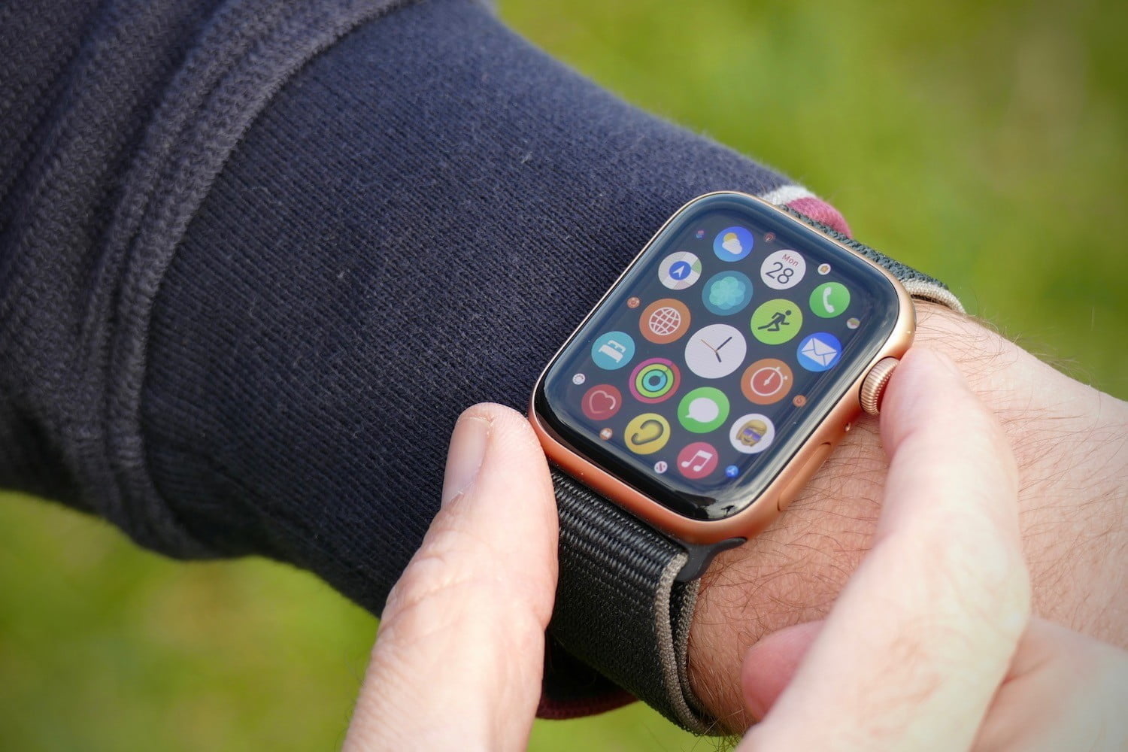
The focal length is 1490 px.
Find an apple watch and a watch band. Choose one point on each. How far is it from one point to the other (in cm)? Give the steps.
Apple watch: at (705, 417), depth: about 23.7 cm
Watch band: at (647, 567), depth: about 22.9 cm
Difference in the image plane: about 2.5 cm
Depth difference = 23.7 - 22.9 = 0.8 cm
Straight-line distance = sqrt(difference in the image plane^2 + depth difference^2) = sqrt(2.5^2 + 0.8^2) = 2.6 cm
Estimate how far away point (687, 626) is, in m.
0.234
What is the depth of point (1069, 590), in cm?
22.4
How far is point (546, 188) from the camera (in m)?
0.257
